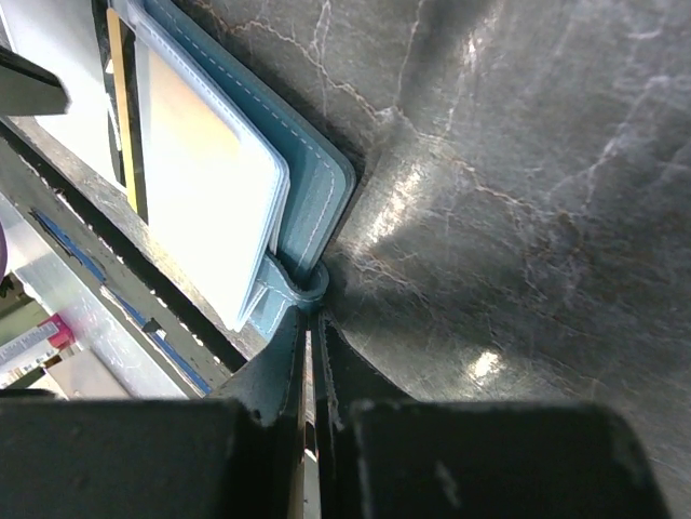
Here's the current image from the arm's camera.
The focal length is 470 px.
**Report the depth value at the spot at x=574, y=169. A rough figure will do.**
It's roughly 7 cm from the lens.

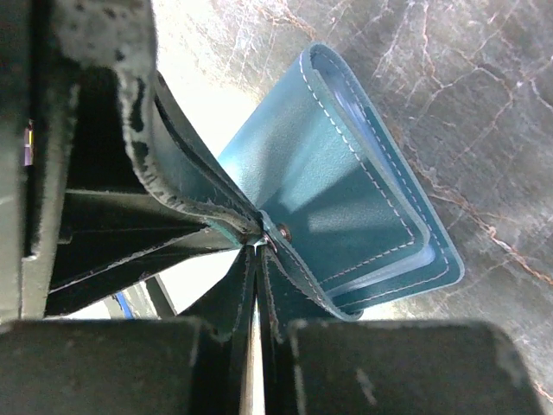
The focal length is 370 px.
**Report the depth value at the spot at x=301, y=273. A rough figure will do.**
It's roughly 13 cm from the lens.

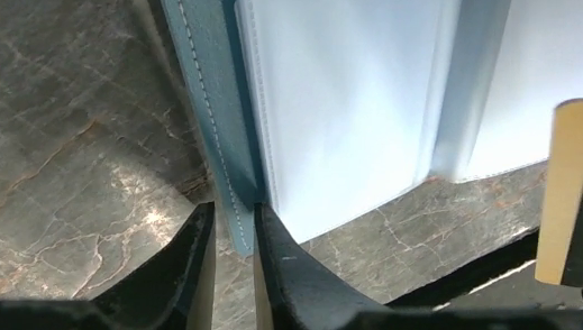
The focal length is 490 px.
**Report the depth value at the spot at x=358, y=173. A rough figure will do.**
It's roughly 15 cm from the lens.

